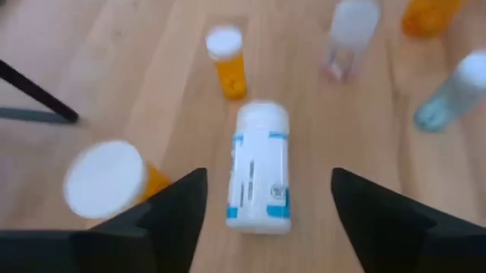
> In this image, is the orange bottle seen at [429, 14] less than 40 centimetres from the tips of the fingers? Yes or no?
Yes
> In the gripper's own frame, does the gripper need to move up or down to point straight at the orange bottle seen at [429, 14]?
Up
